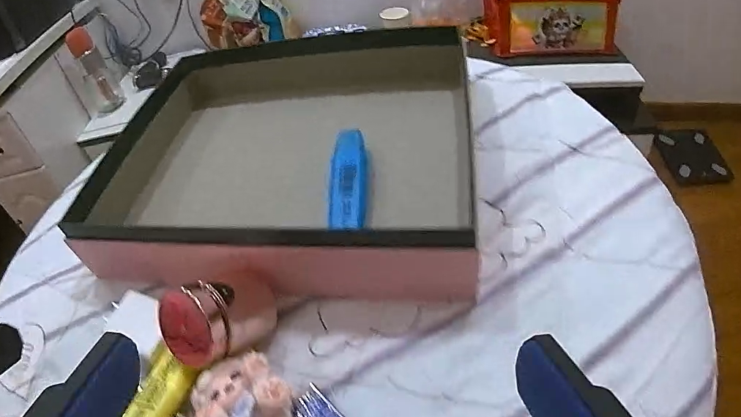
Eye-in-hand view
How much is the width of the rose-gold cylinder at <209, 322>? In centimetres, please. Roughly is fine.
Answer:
I'd estimate 4 centimetres.
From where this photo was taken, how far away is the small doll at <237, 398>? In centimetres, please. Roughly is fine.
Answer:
Maybe 20 centimetres.
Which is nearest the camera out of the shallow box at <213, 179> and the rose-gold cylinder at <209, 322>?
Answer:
The rose-gold cylinder sits closer.
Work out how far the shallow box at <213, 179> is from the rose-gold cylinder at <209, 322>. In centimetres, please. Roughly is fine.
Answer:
They're about 18 centimetres apart.
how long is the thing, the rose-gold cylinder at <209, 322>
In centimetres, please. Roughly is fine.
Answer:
About 7 centimetres, I think.
